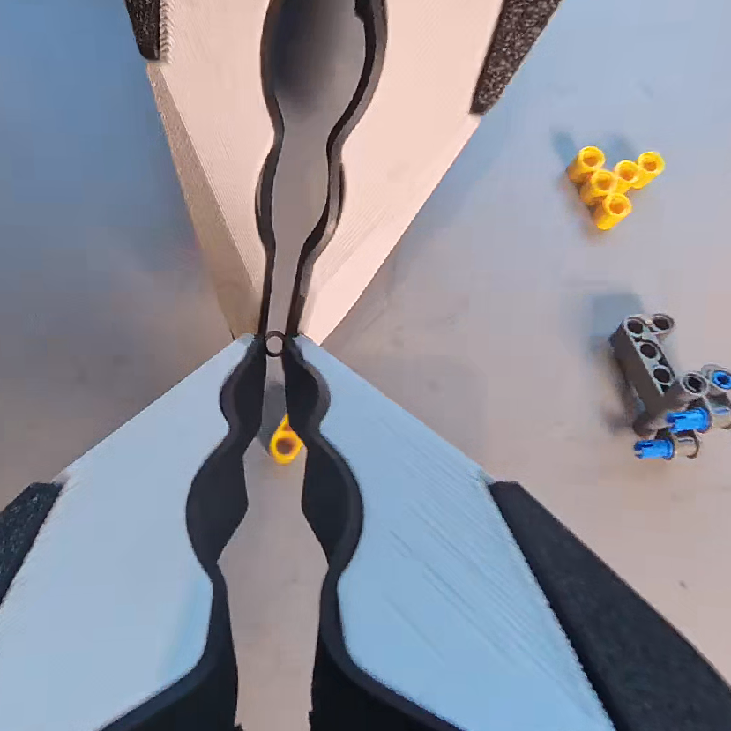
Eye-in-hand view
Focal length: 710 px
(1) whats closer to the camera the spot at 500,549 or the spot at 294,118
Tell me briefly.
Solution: That would be the spot at 500,549.
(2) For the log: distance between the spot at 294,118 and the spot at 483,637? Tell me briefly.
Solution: ~175 mm
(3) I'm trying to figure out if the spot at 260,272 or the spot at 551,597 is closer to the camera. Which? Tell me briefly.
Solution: The spot at 551,597 is closest.
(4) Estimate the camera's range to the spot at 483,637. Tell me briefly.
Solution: I'd estimate 74 mm.
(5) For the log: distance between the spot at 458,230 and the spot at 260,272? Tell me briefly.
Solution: ~86 mm
